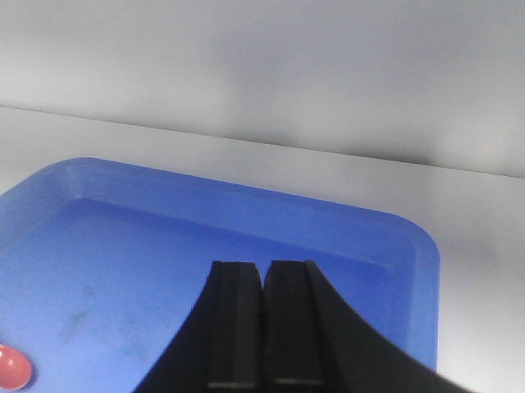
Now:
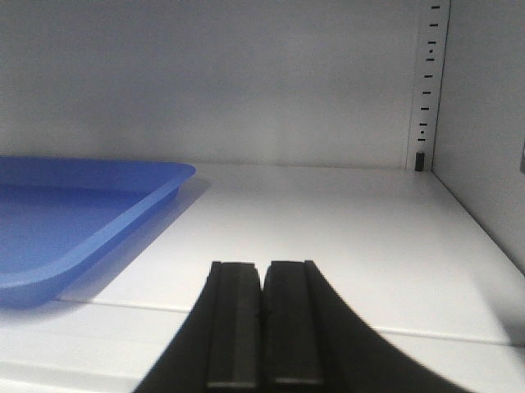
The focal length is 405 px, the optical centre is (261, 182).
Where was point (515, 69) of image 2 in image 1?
out of view
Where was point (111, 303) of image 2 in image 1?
out of view
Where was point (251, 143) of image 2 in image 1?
[471, 142]
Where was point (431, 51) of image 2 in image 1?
out of view
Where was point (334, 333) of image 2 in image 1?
on the gripper
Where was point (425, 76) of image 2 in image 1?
out of view
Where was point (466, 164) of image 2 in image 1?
out of view
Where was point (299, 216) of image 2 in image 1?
out of view
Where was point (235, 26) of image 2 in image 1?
out of view
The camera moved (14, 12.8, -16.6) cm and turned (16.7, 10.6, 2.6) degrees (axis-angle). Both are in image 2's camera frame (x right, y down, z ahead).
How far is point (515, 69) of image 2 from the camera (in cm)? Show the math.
Match in image 1: out of view, so can't triangulate
Depth by eye ≈ 32.2 cm
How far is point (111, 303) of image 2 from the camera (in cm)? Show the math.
Match in image 1: out of view, so can't triangulate
Depth by eye ≈ 24.8 cm
